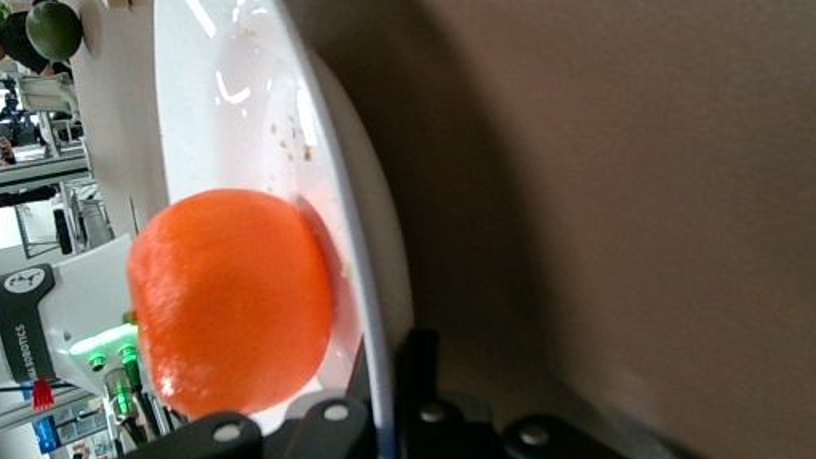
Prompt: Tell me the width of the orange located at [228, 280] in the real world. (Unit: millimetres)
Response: 55 mm

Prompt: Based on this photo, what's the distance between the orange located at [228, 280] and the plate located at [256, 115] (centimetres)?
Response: 7.2 cm

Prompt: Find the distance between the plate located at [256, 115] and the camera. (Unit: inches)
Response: 9.0 in

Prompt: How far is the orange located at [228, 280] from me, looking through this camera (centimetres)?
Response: 17.5 cm

